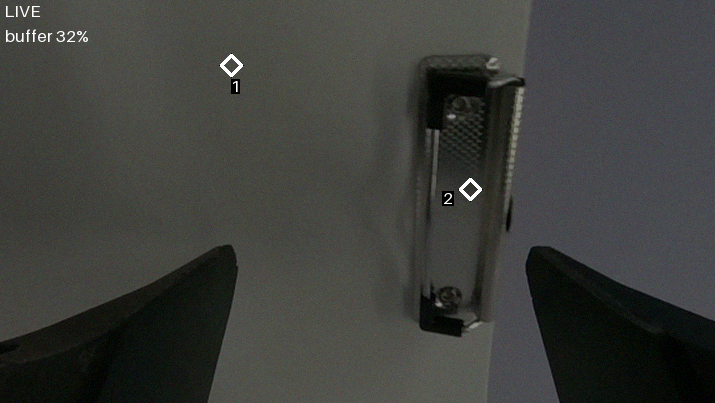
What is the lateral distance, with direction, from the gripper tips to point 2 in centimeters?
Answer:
3 centimeters to the right
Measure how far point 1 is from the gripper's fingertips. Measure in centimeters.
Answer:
7 centimeters
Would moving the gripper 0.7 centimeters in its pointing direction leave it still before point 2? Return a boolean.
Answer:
true
